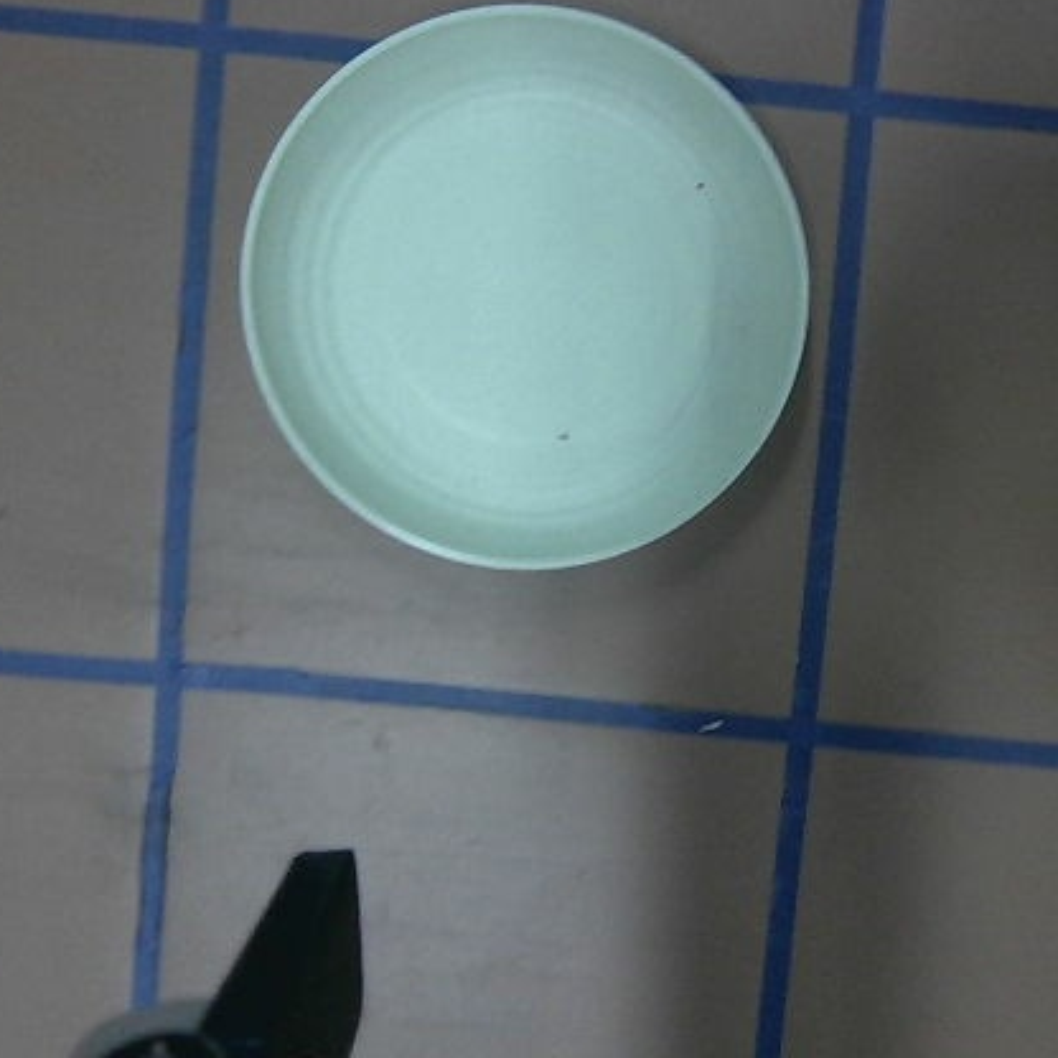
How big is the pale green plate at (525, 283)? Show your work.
Physical span ≈ 20.2 cm
Edge pixels: (242, 286), (807, 286)
Span in the image = 807 − 242 = 565 px
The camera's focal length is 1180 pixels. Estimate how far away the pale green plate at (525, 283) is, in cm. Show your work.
Distance from the camera = focal length × physical span / span in the image = 1180 × 20.2 / 565 = 42.2 cm
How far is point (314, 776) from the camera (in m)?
0.452
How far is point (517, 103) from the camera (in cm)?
43.5
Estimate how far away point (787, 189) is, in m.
0.414
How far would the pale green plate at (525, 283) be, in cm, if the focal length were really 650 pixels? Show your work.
Distance from the camera = focal length × physical span / span in the image = 650 × 20.2 / 565 = 23.2 cm
